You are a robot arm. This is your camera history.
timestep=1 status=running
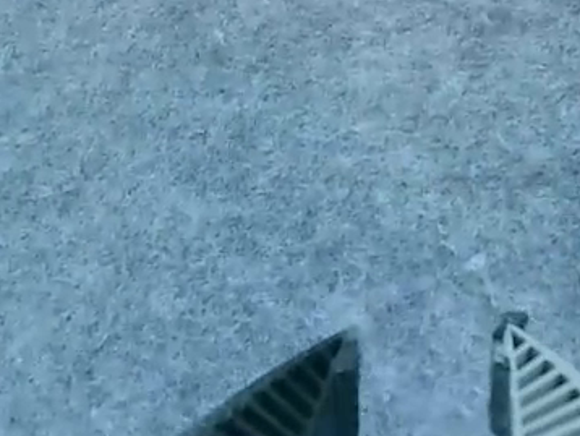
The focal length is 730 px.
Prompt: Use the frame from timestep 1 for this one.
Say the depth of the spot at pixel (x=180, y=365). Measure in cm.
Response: It's about 21.0 cm away.

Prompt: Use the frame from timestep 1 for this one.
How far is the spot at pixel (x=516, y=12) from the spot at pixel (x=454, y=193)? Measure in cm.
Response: They're about 6.2 cm apart.

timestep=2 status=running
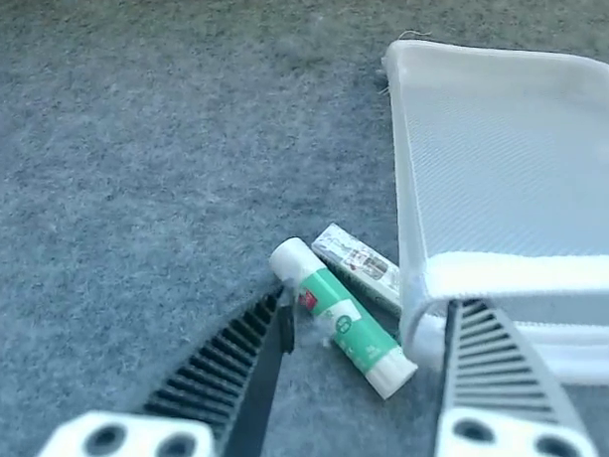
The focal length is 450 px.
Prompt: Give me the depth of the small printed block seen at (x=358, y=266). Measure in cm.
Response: 23.0 cm from the camera.

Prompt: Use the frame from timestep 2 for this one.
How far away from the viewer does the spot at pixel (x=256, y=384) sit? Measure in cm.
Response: It's roughly 9.9 cm from the lens.

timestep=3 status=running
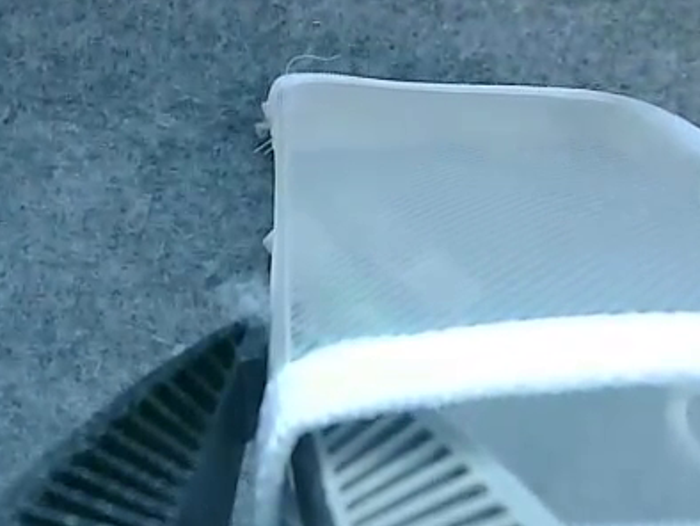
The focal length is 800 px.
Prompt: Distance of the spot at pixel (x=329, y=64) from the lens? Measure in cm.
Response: Around 30.6 cm.

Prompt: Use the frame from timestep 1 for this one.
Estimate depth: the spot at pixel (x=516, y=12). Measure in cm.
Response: Maybe 21.7 cm.

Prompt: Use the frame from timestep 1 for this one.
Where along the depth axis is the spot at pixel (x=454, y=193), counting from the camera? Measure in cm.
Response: Somewhere near 20.1 cm.

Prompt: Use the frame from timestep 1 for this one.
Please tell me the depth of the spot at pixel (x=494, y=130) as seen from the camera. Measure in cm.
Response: I'd say 20.4 cm.

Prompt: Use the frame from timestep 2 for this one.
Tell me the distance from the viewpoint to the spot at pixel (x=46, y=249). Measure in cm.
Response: The camera is 25.7 cm from the spot at pixel (x=46, y=249).

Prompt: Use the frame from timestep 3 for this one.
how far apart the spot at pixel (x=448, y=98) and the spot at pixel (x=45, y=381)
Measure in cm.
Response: Estimated: 18.2 cm.

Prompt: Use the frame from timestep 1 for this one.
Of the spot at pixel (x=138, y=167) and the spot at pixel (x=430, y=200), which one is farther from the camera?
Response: The more distant is the spot at pixel (x=138, y=167).

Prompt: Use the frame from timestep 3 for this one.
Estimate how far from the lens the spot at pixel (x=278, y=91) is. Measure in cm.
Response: Roughly 30.1 cm.

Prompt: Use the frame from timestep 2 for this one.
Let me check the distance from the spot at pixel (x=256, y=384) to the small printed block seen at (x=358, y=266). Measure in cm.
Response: Estimated: 13.7 cm.

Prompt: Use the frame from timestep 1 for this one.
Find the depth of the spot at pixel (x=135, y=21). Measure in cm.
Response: About 27.1 cm from the camera.

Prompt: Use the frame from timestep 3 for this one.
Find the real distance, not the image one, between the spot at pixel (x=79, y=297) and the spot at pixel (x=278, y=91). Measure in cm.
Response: approx 10.8 cm

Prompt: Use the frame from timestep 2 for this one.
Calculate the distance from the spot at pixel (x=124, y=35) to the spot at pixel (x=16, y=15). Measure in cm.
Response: Around 11.9 cm, point to point.

